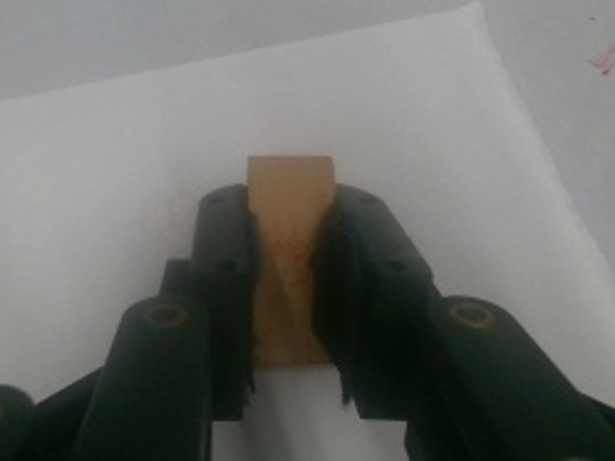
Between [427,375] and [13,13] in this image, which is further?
[13,13]

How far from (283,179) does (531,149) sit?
0.07m

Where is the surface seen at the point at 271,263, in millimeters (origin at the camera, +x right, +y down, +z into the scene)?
(-6, 6, 92)

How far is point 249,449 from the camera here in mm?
100

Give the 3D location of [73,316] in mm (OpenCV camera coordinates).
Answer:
(-45, 17, 100)

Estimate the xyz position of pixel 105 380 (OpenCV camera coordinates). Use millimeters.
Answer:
(-23, 17, 58)

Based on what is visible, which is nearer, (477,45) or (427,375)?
(427,375)

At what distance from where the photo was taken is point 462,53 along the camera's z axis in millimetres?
136

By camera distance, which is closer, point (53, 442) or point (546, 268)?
point (53, 442)

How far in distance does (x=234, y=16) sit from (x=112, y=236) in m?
0.06

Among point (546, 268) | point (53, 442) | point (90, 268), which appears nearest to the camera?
point (53, 442)

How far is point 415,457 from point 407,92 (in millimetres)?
83

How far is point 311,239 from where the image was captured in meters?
0.09

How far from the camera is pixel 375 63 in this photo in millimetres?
131

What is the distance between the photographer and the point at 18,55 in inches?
4.47

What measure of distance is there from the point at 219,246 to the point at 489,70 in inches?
3.57

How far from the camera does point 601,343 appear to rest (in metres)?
0.12

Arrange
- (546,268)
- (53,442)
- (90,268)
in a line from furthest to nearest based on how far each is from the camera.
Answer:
(546,268)
(90,268)
(53,442)

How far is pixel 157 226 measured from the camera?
0.357ft

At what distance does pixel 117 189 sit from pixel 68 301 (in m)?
0.03

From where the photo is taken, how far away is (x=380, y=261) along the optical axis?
0.08 m

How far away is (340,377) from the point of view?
91mm
